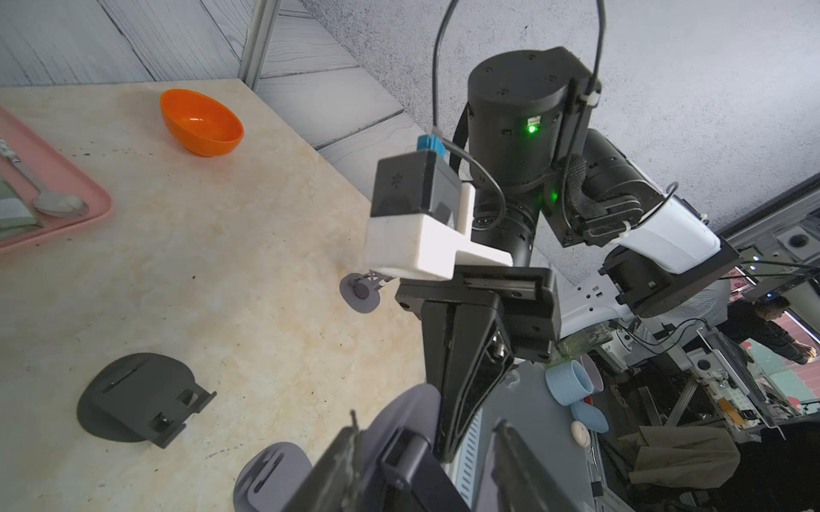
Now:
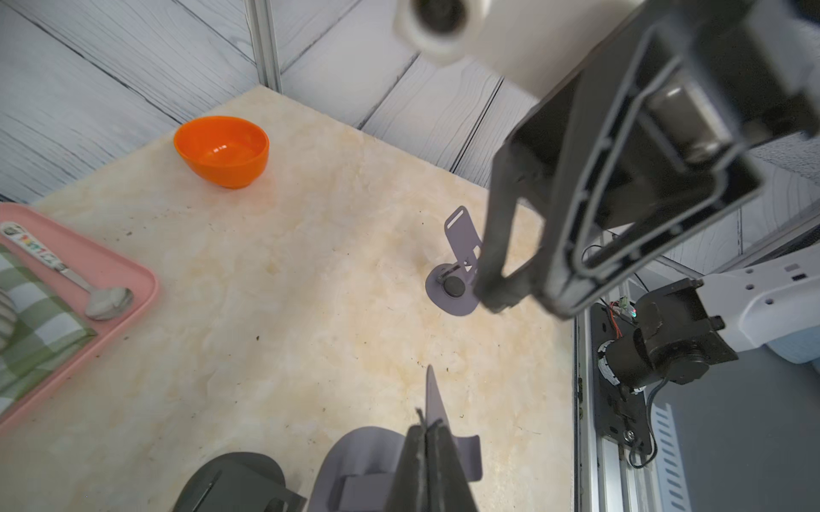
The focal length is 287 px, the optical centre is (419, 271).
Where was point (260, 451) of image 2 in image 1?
[178, 358]
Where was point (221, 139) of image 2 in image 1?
[201, 113]
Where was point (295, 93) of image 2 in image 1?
[268, 98]
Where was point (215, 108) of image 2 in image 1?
[192, 80]
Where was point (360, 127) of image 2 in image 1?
[317, 148]
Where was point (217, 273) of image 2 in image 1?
[167, 216]
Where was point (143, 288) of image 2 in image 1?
[96, 204]
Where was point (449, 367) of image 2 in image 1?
[342, 343]
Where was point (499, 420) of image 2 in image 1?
[367, 387]
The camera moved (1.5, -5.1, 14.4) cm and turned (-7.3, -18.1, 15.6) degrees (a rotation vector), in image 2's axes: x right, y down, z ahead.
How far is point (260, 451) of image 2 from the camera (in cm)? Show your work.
In image 1: (178, 358)
Lens distortion: small, but non-square pixels can throw off triangulation
Estimated depth ≈ 26.2 cm
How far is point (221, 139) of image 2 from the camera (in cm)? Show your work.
In image 1: (201, 113)
Lens distortion: small, but non-square pixels can throw off triangulation
Estimated depth ≈ 41.7 cm
